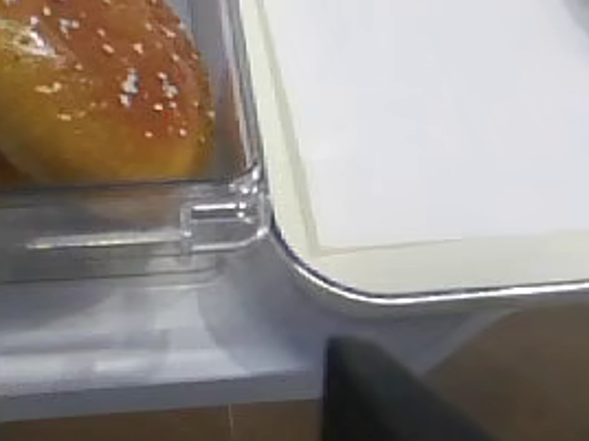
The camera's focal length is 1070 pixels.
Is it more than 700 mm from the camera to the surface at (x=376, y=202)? No.
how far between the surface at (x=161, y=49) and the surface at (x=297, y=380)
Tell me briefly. About 91 mm.
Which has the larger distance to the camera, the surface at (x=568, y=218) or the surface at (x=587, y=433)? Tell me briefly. The surface at (x=587, y=433) lies farther out.
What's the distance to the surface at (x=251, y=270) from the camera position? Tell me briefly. 290 mm.
